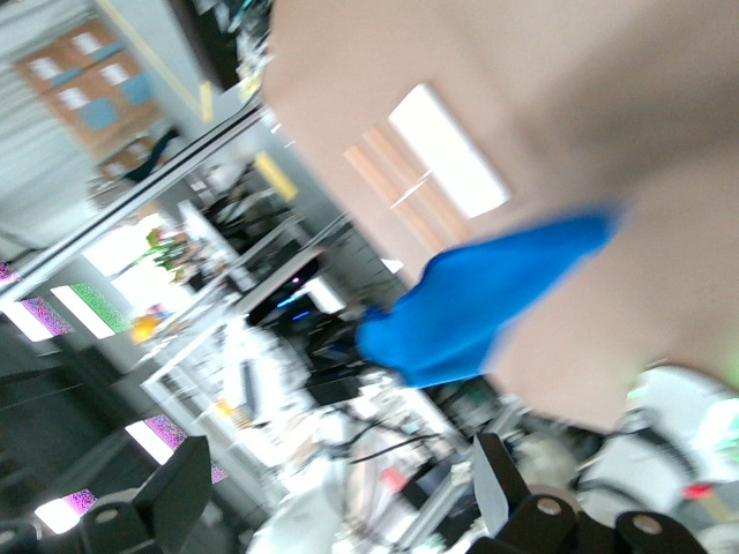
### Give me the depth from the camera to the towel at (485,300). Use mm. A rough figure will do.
around 386 mm

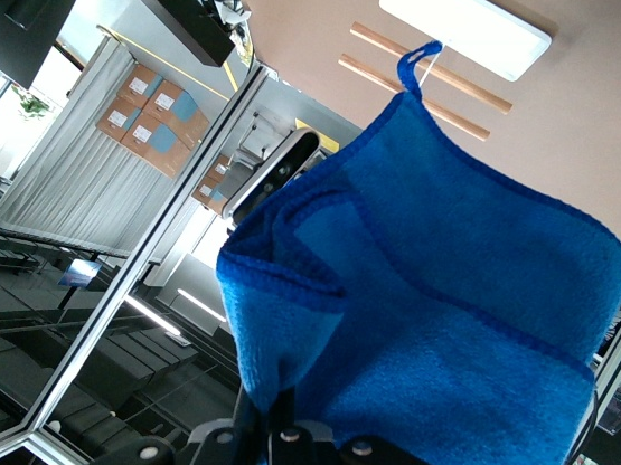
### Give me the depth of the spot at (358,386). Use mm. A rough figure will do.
around 153 mm

